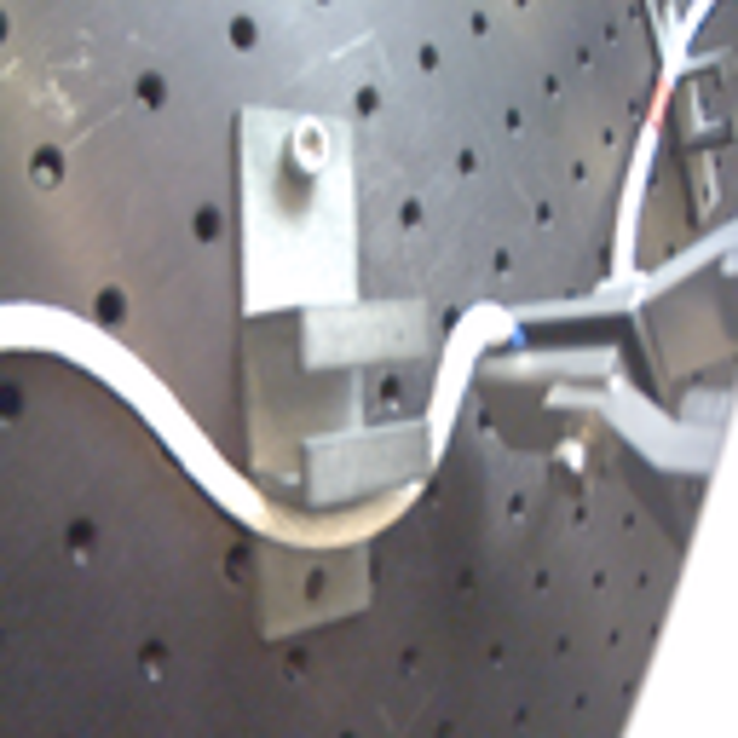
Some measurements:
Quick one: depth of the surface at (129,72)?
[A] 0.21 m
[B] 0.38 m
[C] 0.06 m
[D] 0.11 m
D
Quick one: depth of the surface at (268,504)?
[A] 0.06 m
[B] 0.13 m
B
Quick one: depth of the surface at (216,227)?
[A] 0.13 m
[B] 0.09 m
A
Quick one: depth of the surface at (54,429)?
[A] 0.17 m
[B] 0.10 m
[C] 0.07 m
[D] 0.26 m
B
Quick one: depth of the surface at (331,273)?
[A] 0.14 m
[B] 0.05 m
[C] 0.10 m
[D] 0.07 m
A
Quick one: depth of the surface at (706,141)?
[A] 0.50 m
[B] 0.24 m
B
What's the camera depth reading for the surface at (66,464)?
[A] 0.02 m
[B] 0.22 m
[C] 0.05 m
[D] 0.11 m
D
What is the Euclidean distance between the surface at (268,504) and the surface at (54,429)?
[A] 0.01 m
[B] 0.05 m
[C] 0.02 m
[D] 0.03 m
B
